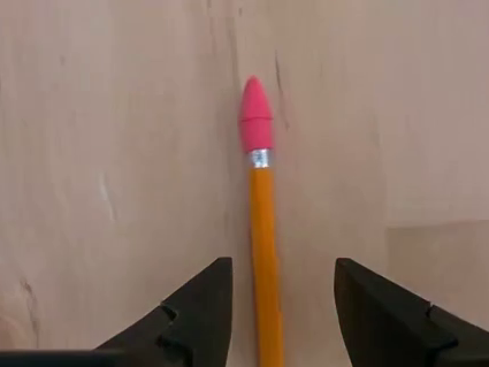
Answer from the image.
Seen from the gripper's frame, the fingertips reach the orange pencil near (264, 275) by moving 0.7cm left, 0.6cm down and 0.7cm forward.
